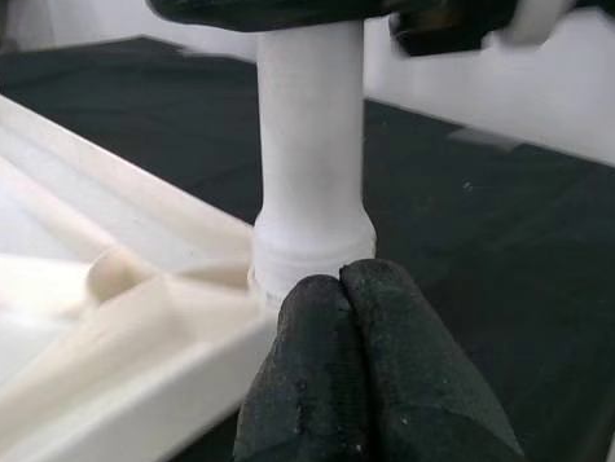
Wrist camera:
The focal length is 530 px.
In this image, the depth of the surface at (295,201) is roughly 18.2 cm.
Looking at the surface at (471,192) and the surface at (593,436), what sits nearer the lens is the surface at (593,436).
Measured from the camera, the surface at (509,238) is 34.7 cm away.
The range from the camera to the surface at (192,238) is 30.4 cm.
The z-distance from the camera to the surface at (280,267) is 19.0 cm.
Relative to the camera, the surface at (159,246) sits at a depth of 30.1 cm.
